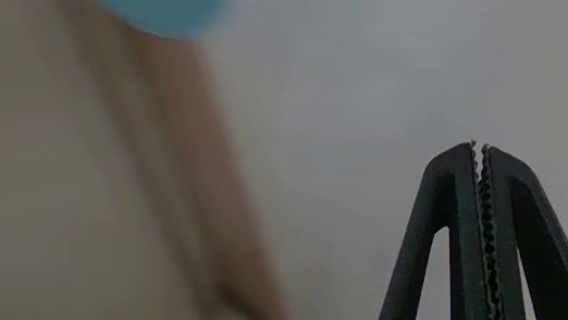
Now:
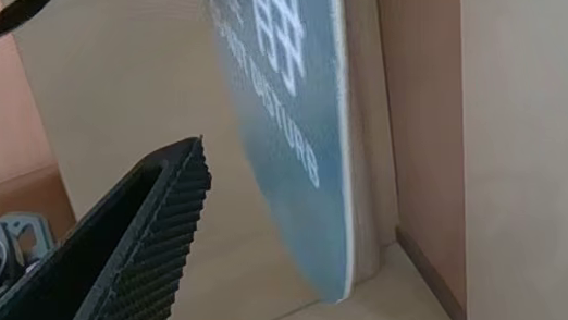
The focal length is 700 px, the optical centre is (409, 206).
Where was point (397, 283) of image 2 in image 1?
out of view
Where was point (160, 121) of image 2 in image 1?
out of view
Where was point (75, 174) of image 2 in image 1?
out of view
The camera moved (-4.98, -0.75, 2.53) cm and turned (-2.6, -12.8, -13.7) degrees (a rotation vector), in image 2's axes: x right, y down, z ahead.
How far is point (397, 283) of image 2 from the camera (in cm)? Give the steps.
Same point in image 1: out of view, so can't triangulate
Depth ≈ 111.2 cm
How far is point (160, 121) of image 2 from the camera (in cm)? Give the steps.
Same point in image 1: out of view, so can't triangulate
Depth ≈ 79.6 cm
